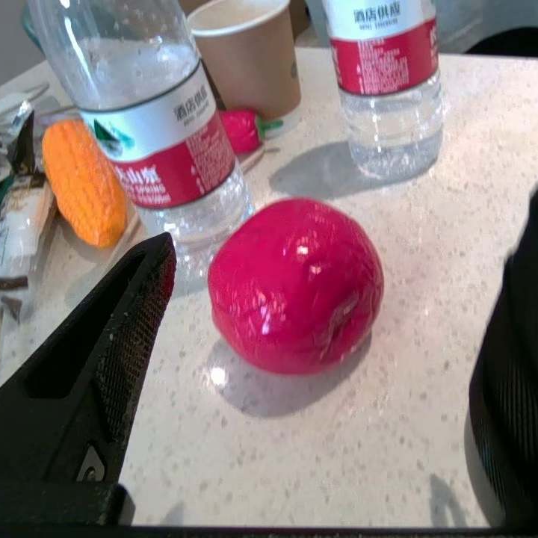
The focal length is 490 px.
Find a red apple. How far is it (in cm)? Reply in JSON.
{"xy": [294, 285], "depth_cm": 19.5}
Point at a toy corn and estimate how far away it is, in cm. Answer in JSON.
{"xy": [84, 182], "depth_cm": 33.4}
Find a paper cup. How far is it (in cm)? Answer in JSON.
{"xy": [247, 59], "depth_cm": 34.7}
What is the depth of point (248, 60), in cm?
34.7
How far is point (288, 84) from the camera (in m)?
0.376
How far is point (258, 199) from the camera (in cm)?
34.4
